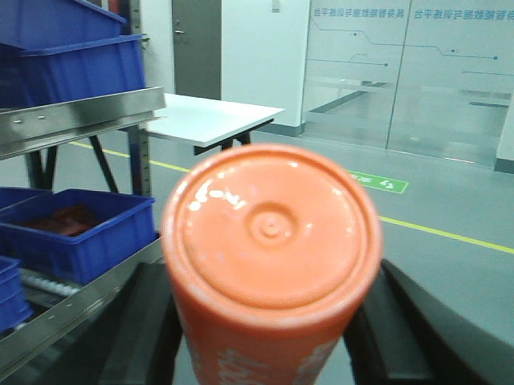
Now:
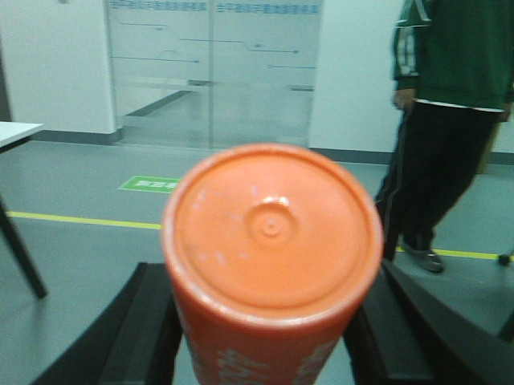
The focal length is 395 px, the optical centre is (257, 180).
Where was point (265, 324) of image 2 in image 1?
[263, 323]
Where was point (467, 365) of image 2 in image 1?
on the gripper
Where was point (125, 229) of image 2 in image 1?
hidden
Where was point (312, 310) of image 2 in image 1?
[311, 309]
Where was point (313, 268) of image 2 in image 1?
[312, 266]
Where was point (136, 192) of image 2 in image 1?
hidden
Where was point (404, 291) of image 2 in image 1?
on the gripper
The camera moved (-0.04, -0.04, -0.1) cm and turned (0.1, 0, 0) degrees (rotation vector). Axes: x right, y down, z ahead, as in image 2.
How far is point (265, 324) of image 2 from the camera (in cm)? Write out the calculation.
Same point in image 1: (263, 323)
Lens distortion: small
Without the rotation = (263, 323) rotated by (-0.1, 0, 0) degrees = (263, 324)
Disparity in x = 263 - 265 = -2 px, too small to triangulate
Depth by eye ≈ 7.5 cm
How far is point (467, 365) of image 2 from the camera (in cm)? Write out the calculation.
Same point in image 1: it moves with the camera, so can't triangulate
Depth by eye ≈ 6.6 cm
